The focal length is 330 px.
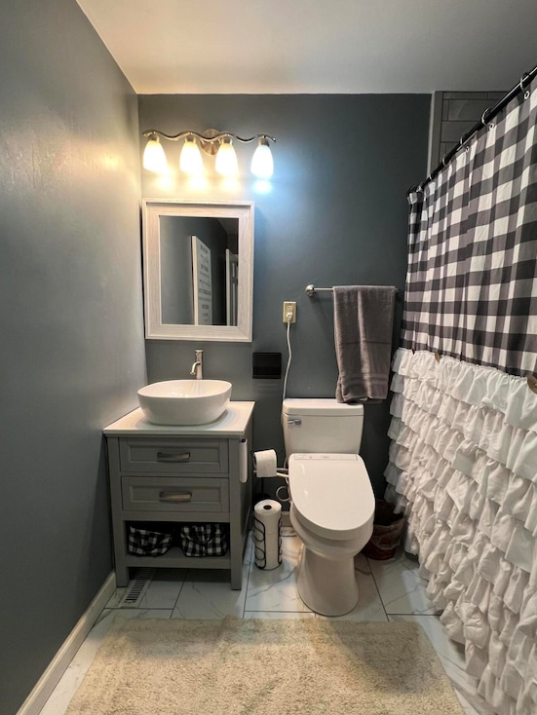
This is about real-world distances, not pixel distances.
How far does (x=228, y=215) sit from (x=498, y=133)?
47.4 inches

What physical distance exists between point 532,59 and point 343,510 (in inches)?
84.2

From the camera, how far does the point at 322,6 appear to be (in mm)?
1246

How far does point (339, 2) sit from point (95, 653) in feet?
8.35

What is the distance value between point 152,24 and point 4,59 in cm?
73

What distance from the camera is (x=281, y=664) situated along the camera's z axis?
1133 millimetres

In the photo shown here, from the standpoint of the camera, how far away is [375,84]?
164cm

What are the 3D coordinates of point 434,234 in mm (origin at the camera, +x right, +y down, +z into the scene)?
(744, -551, 1456)

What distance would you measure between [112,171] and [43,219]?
579mm

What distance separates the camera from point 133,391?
5.62ft

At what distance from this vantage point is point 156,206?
5.86 ft

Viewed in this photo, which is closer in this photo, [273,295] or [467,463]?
[467,463]

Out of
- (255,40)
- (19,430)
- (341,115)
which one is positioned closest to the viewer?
(19,430)

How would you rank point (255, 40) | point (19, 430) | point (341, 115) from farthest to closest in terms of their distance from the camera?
point (341, 115) → point (255, 40) → point (19, 430)

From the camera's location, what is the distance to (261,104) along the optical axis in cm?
174

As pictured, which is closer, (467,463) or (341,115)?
(467,463)

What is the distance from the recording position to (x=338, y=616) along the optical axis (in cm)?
133

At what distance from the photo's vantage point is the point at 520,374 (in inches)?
36.2

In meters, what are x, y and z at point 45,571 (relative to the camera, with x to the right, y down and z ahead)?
(-0.71, 0.68, 1.06)

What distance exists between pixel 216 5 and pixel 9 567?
2.00 m

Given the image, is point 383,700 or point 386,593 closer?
point 383,700

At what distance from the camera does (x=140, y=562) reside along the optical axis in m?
1.49

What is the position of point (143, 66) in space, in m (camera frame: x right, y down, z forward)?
(-0.58, -1.36, 1.58)
